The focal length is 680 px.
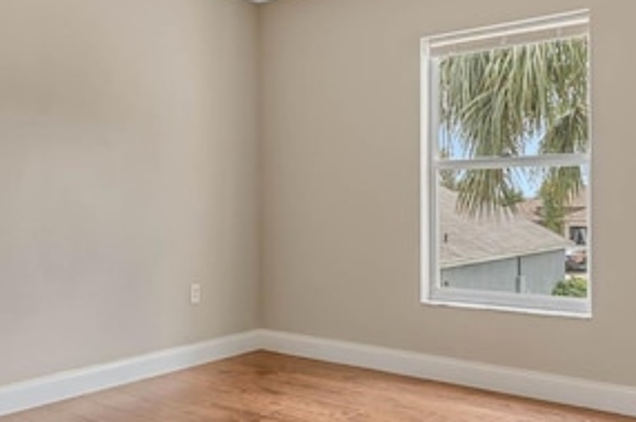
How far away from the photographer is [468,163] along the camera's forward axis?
415 cm

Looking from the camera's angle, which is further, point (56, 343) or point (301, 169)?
point (301, 169)

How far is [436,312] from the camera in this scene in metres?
4.16

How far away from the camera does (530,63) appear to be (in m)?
3.96

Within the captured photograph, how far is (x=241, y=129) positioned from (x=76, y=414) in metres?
2.29

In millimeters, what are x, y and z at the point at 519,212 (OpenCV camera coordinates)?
(1119, 2, 3992)

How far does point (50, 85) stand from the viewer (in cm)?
348

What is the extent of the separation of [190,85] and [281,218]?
3.78 feet

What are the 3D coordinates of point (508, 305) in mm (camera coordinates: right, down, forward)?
(1068, 538, 4042)

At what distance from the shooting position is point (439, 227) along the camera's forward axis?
4278 mm

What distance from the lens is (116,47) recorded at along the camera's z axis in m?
3.86

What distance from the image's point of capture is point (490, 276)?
163 inches

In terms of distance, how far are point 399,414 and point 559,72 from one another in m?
2.03

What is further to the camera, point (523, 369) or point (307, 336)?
point (307, 336)

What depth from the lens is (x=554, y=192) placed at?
3867 mm

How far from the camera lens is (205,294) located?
177 inches

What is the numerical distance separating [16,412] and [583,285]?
3009 mm

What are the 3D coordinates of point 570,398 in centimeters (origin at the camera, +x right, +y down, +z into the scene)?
(129, 97, 370)

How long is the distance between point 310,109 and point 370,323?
1.49 metres

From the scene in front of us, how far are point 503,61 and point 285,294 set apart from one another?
2102 mm
